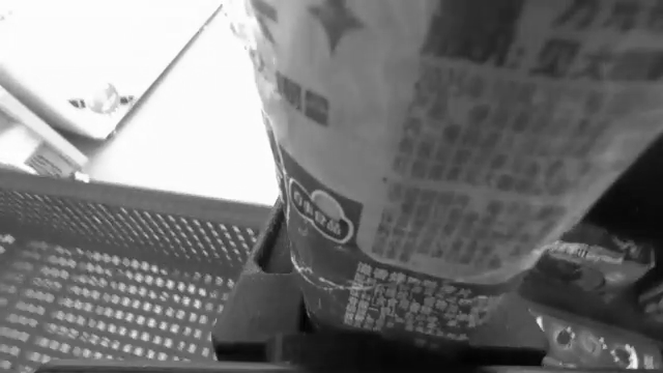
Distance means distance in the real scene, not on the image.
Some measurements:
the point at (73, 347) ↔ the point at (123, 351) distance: 4.9 cm
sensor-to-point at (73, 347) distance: 29.2 cm
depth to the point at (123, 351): 28.6 cm
